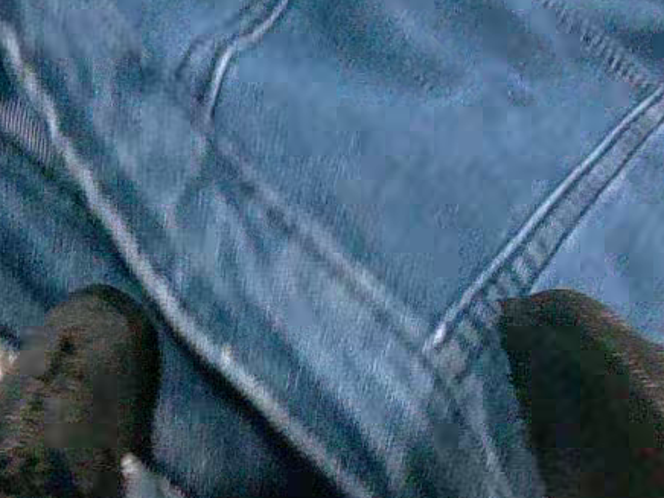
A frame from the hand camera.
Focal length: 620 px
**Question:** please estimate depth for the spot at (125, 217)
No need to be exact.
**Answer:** Approximately 104 mm

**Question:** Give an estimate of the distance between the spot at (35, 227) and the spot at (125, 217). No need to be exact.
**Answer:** Approximately 17 mm

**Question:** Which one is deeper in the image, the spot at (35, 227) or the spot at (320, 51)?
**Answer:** The spot at (320, 51)

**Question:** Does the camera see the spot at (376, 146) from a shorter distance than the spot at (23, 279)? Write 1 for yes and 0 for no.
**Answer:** 0

